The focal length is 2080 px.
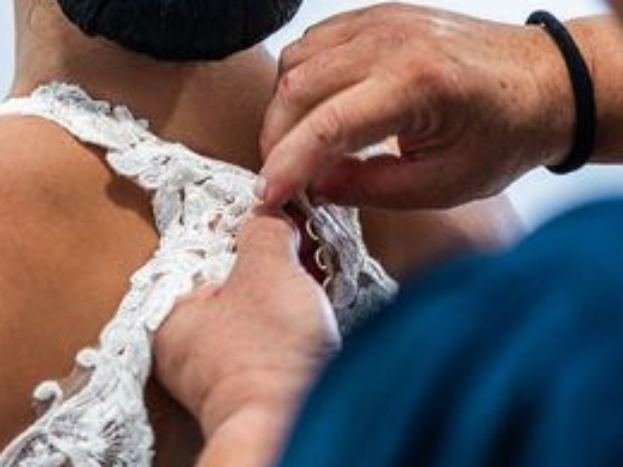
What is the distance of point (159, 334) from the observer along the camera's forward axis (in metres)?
0.94

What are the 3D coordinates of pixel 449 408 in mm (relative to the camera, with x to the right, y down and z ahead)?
(30, 38, 460)

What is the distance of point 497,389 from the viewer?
45 centimetres

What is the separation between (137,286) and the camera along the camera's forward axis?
97 centimetres

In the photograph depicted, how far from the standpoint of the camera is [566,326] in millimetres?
444

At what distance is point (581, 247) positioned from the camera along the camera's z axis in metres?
0.45

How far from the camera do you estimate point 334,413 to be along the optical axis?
48 cm

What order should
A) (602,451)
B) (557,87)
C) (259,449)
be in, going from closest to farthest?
(602,451) → (259,449) → (557,87)

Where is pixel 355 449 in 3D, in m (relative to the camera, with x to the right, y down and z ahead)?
(0.01, 0.05, 0.47)

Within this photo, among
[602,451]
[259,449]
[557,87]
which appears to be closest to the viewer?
[602,451]

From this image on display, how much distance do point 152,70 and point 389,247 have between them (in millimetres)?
162

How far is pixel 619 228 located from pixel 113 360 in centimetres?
53

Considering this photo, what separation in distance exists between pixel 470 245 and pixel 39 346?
271mm

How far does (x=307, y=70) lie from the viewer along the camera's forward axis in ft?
3.30

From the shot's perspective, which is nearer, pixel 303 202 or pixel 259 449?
pixel 259 449

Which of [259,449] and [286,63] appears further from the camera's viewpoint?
[286,63]

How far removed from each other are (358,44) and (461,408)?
0.58 m

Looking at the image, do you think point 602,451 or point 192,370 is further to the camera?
point 192,370

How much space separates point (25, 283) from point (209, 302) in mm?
108

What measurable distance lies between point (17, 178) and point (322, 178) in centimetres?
15

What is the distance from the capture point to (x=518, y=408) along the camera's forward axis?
0.45 m

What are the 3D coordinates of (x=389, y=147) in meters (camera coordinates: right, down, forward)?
(0.05, -0.05, 1.25)

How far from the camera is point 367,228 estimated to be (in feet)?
3.61
